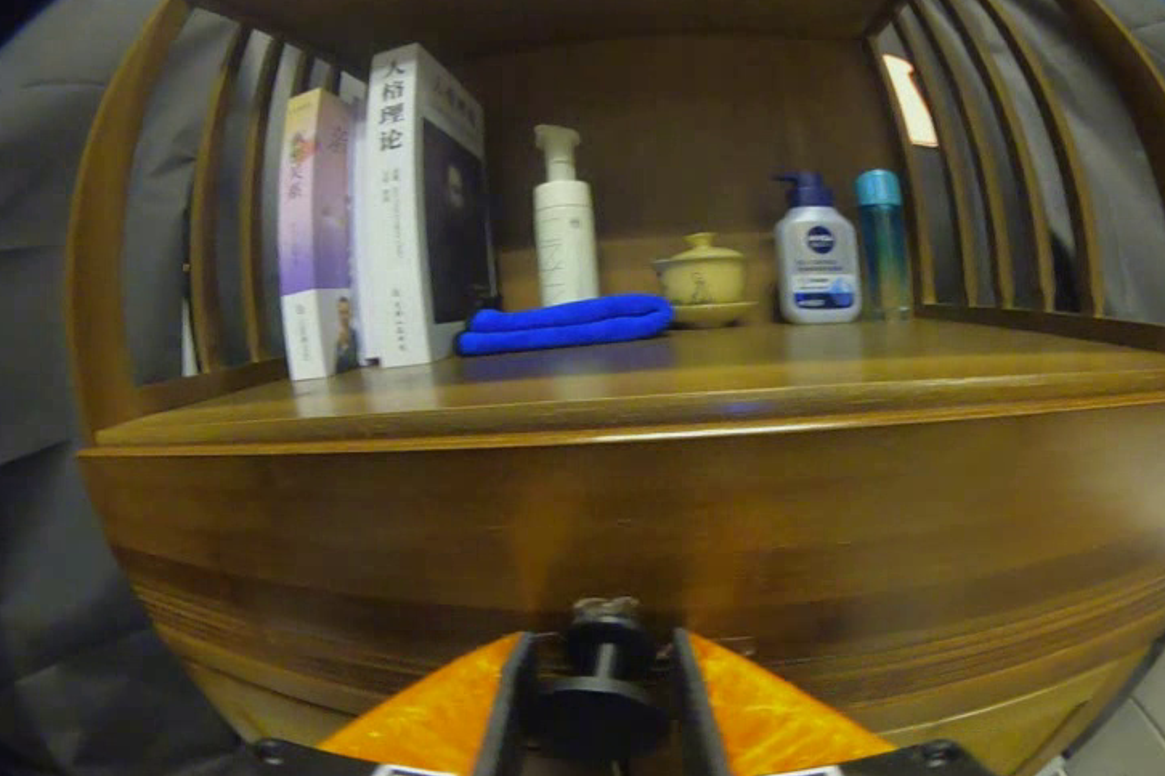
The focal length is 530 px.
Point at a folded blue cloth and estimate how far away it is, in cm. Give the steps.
Location: (564, 321)
Edge pixels: (461, 334), (673, 313)
Apparent size = √((673 − 461)² + (334 − 313)²) = 213 px
Physical size ≈ 13.4 cm
Depth = focal length × physical size ÷ apparent size = 530 × 13.4 ÷ 213 = 33.3 cm
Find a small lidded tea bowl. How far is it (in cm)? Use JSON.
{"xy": [705, 278], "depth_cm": 36.3}
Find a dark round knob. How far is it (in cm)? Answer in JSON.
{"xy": [600, 698], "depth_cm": 11.2}
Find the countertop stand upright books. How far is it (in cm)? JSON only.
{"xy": [382, 220], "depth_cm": 27.6}
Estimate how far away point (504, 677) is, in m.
0.110
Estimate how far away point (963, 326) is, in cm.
29.5
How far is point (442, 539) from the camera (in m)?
0.148
